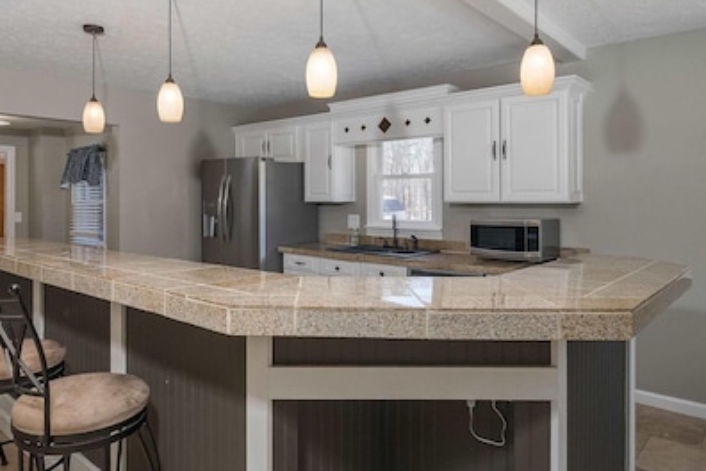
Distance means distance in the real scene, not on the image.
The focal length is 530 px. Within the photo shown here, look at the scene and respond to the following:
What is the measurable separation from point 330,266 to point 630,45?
2.66 m

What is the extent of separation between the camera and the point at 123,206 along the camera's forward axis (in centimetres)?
472

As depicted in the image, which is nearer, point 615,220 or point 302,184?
point 615,220

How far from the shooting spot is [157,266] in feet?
6.85

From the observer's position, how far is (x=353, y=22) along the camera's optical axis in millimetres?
3062

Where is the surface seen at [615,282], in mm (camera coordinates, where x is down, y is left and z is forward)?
(141, -823, 1803)

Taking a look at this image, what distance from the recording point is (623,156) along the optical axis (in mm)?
3692

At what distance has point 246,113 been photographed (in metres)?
5.75

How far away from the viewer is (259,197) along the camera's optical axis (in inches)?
184

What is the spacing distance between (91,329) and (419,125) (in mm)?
2891

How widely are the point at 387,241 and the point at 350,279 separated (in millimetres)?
3050

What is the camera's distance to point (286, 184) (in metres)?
4.89

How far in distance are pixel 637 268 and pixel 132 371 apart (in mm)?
2002

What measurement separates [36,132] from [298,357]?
557 centimetres

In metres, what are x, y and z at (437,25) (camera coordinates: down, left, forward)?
(-1.27, -0.50, 3.18)

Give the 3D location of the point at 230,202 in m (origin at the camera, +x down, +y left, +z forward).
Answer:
(-0.31, 1.14, 4.81)

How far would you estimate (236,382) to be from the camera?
5.38ft

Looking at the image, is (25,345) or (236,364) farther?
(25,345)

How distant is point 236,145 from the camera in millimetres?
5611

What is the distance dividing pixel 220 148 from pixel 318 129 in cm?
126

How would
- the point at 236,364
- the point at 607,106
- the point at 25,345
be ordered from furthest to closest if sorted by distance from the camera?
the point at 607,106
the point at 25,345
the point at 236,364

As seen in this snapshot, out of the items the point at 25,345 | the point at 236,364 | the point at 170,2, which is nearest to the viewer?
the point at 236,364

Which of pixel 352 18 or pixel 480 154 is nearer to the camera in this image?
pixel 352 18
